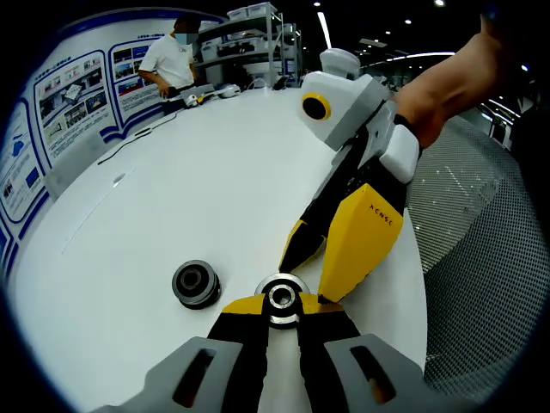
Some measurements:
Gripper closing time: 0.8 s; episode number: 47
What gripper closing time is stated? 0.8 s
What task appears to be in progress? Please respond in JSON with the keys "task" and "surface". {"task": "handling small round parts with grippers", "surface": "white table"}
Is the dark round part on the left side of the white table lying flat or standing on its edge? It is lying flat on the table.
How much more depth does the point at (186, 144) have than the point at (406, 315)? 29.6 centimetres.
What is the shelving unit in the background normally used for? It is normally used for storing items.
